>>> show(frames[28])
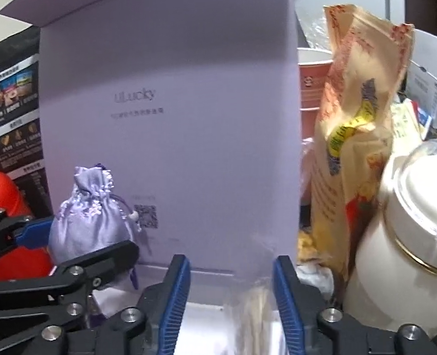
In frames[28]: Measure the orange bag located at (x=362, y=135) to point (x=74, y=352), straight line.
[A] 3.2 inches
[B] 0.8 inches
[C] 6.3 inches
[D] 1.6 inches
[C] 6.3 inches

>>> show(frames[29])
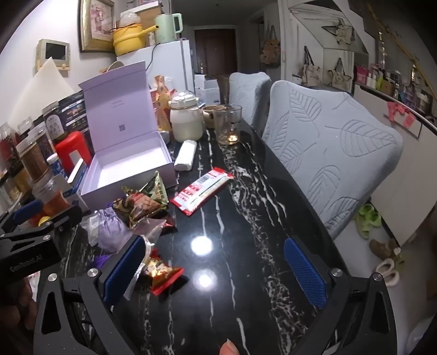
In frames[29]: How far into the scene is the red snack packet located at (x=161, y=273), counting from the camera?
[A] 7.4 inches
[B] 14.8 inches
[A] 7.4 inches

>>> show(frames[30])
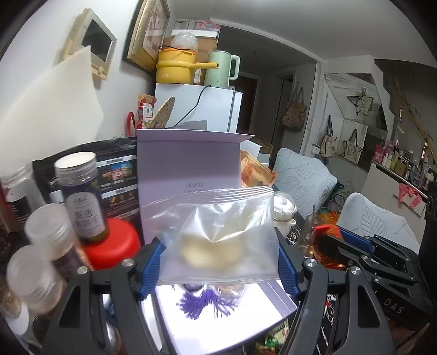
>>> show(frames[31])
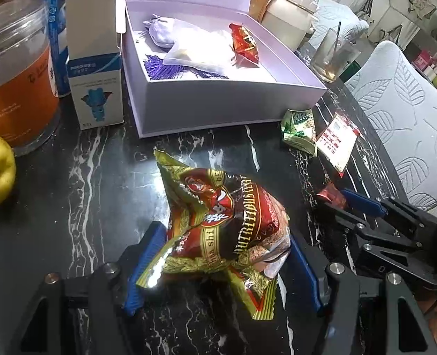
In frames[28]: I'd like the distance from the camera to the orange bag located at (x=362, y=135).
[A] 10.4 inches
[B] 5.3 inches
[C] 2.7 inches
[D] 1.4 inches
[B] 5.3 inches

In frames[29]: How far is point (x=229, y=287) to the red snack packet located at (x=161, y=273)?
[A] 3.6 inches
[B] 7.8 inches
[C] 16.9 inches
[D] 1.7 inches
[A] 3.6 inches

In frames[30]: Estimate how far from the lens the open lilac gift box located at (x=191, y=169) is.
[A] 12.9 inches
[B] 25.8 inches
[A] 12.9 inches

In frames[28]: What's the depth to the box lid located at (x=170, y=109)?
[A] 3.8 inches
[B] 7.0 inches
[B] 7.0 inches

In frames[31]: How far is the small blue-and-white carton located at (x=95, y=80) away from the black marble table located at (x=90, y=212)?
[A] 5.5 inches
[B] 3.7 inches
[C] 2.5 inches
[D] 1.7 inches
[B] 3.7 inches

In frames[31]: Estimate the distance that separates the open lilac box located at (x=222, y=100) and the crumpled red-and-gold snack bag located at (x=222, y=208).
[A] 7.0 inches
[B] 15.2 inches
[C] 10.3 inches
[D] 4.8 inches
[D] 4.8 inches

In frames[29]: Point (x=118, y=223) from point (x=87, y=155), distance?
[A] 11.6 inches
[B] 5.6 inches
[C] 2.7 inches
[A] 11.6 inches

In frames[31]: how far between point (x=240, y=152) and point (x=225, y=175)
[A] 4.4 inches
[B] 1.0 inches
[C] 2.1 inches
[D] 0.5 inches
[A] 4.4 inches

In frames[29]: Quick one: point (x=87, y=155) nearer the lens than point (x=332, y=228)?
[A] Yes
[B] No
[B] No

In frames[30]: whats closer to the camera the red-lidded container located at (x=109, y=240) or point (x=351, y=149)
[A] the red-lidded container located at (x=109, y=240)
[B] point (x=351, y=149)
[A] the red-lidded container located at (x=109, y=240)

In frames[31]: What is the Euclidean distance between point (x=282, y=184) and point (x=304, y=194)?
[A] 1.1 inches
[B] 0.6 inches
[A] 1.1 inches

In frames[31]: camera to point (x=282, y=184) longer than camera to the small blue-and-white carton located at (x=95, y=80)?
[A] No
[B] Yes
[B] Yes

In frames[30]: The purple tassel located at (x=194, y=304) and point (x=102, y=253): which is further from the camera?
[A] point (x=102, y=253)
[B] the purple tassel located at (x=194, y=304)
[B] the purple tassel located at (x=194, y=304)

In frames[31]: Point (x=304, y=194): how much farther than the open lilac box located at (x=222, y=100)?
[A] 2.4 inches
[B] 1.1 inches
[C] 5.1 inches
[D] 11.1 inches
[B] 1.1 inches

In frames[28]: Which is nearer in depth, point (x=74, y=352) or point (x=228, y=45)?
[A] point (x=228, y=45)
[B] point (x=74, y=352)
[B] point (x=74, y=352)

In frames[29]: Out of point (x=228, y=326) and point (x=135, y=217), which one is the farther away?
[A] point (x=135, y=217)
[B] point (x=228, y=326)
[A] point (x=135, y=217)

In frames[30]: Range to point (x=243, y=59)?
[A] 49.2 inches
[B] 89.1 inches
[B] 89.1 inches

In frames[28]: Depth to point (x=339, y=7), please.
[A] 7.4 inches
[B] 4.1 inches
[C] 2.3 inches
[A] 7.4 inches

